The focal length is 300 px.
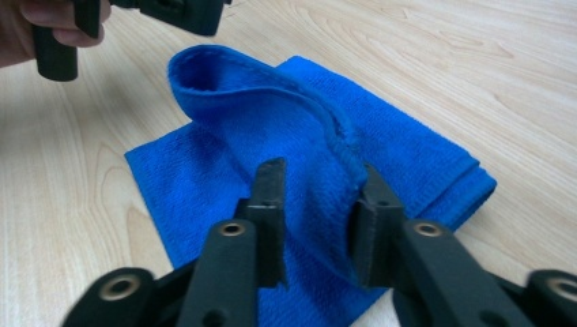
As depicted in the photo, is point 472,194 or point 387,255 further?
point 472,194

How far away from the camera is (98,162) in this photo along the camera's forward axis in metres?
0.207

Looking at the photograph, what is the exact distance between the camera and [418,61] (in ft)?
0.766

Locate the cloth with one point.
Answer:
[272,108]

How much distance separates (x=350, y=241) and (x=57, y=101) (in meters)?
0.300

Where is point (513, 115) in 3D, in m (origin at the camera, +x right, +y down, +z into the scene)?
(0.143, -0.030, 0.185)

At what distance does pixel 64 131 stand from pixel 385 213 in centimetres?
26.3

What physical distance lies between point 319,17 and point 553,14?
20.3cm

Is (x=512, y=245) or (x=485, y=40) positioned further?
(x=485, y=40)

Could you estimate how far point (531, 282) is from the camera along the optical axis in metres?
0.055

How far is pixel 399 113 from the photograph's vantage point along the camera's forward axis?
164mm

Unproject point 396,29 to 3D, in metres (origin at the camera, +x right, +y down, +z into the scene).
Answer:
(0.099, -0.122, 0.268)

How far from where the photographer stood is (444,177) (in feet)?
0.440

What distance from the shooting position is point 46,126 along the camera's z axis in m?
0.244

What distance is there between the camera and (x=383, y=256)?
2.92 inches

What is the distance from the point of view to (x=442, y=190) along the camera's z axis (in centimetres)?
13.1

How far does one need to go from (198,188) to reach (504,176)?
0.554ft

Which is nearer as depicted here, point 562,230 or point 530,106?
point 562,230
